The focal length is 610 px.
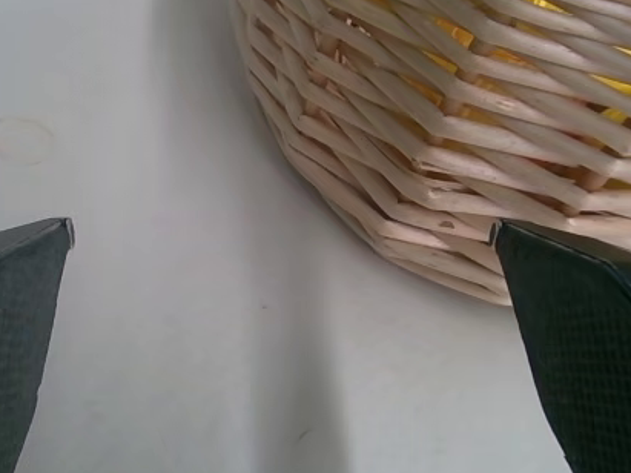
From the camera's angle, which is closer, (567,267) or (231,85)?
(567,267)

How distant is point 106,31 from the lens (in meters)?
0.186

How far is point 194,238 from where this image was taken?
0.505 feet

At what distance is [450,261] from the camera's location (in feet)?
0.511

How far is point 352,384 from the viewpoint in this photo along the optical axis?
146mm

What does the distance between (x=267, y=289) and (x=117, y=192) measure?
1.86 inches

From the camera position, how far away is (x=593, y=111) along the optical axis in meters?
0.124

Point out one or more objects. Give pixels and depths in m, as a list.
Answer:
- basket wall (496, 123): 0.130 m

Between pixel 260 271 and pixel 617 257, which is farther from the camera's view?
pixel 260 271

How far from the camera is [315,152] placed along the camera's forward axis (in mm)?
168

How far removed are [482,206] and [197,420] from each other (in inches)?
3.14

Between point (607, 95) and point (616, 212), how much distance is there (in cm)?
3.1

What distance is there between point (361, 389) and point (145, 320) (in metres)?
0.053

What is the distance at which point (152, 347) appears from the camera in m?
0.136

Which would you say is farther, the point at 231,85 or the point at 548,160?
the point at 231,85

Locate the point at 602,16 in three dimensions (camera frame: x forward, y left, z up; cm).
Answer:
(10.8, -5.0, 3.8)

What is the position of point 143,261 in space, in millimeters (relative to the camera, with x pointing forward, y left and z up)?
(147, 42, -6)

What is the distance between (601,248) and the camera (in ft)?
0.273
